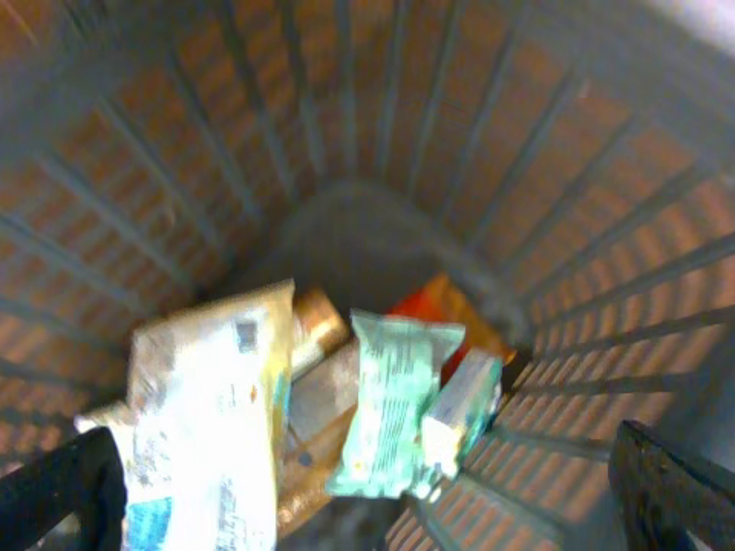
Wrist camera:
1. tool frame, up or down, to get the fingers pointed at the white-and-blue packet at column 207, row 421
down
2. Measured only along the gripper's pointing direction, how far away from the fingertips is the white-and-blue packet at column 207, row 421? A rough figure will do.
0.18 meters
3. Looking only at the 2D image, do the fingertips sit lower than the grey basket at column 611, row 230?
yep
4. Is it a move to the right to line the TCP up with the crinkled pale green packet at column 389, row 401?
yep
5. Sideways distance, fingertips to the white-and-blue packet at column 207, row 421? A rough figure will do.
left 0.11 meters
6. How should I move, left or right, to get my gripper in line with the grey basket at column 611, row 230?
right
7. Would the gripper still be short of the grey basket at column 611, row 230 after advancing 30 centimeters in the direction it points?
nope
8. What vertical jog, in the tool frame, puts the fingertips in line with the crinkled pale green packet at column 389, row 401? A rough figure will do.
down 0.14 meters
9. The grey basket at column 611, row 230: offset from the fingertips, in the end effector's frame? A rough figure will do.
right 0.14 meters; down 0.03 meters; forward 0.19 meters
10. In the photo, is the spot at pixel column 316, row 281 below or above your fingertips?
above
